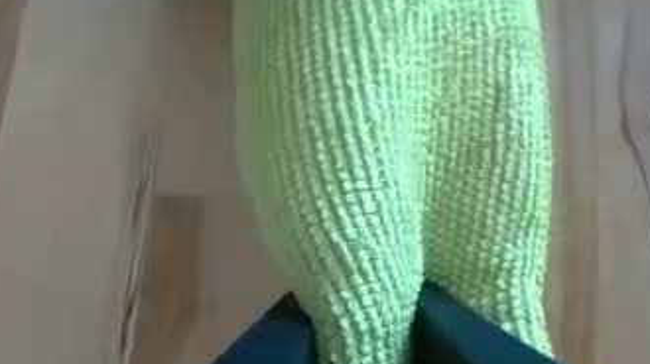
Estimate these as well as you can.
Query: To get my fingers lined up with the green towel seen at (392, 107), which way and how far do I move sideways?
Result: It's 0.001 m to the right.
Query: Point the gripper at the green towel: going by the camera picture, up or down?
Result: Needs to go up.
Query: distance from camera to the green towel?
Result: Its depth is about 0.090 m.
